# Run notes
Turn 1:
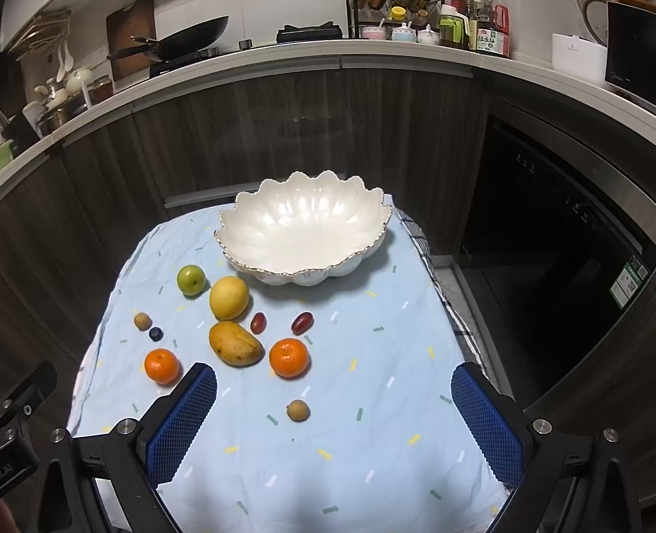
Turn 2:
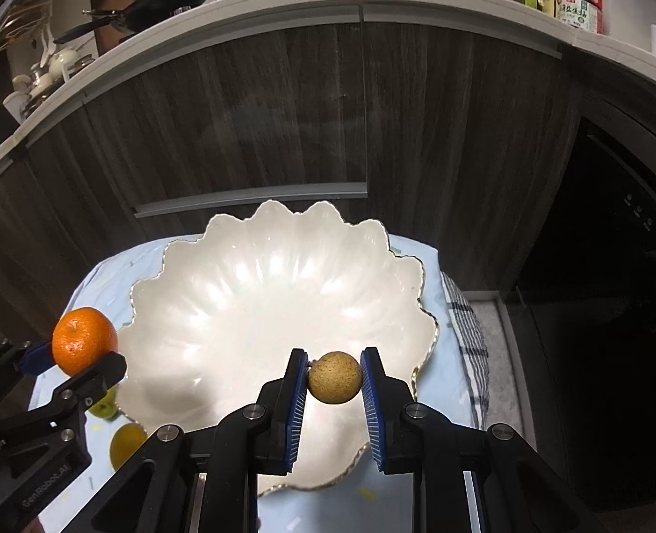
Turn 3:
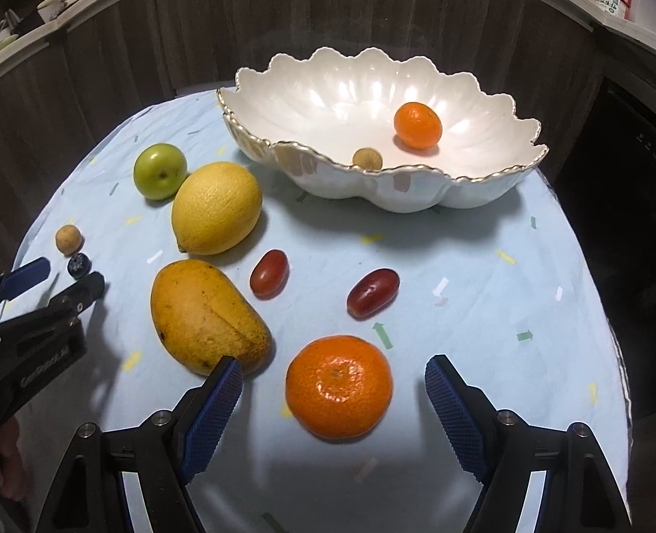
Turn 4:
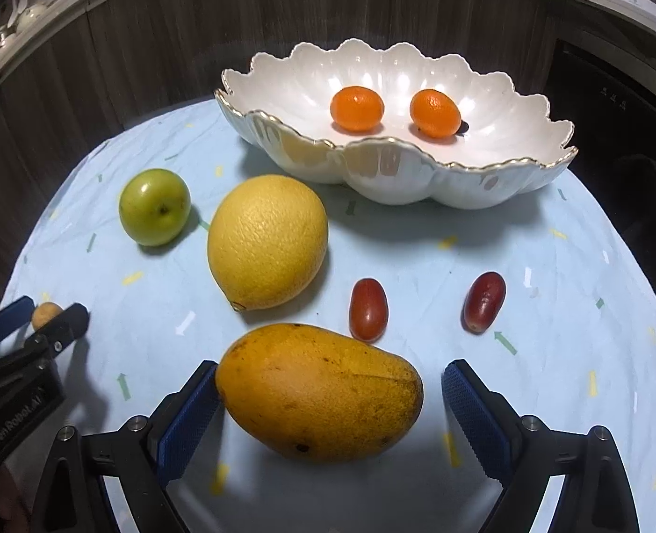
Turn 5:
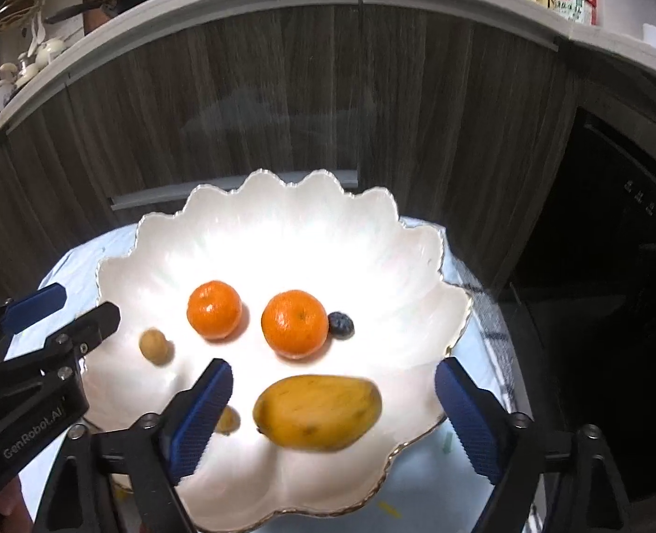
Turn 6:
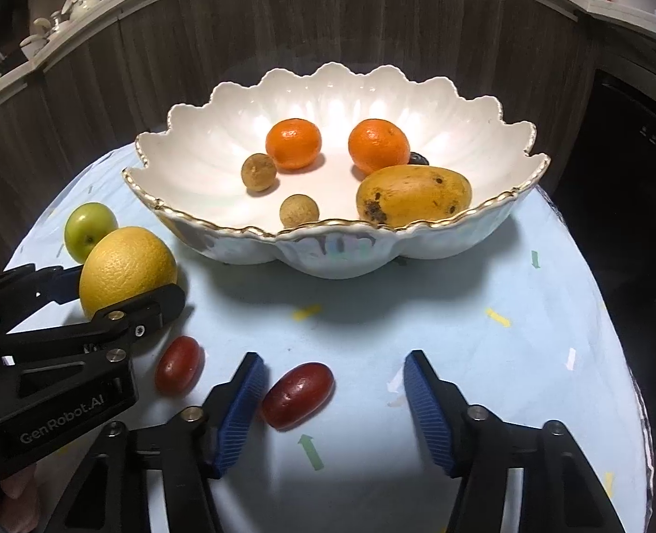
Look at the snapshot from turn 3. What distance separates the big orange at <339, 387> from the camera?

roughly 102 mm

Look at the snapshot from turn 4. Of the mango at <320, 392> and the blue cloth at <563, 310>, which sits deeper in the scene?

the blue cloth

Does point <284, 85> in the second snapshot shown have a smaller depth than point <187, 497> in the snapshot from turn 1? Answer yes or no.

no

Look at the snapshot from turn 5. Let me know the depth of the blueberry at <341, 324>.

roughly 210 mm

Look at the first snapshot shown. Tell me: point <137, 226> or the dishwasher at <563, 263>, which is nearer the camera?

the dishwasher at <563, 263>

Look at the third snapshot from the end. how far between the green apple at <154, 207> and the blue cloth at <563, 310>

roughly 245 mm

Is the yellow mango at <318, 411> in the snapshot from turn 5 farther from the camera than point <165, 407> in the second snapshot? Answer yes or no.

no

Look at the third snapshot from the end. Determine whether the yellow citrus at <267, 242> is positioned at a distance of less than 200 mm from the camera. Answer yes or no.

yes

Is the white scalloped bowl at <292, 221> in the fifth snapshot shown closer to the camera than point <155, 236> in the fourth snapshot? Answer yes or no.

no

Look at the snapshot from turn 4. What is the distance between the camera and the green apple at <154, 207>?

roughly 141 mm

